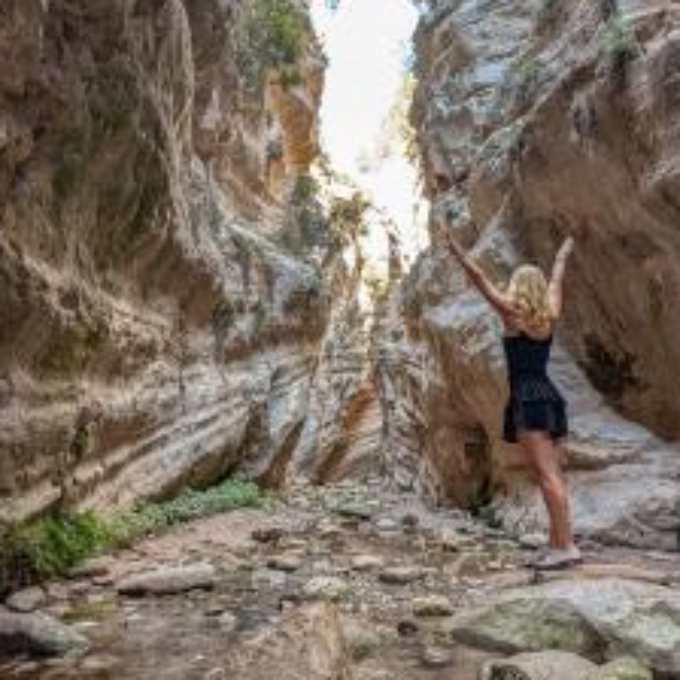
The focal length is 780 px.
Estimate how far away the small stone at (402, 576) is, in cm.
491.8
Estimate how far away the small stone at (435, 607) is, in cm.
408.6
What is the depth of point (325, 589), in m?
4.562
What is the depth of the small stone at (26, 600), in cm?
461.3
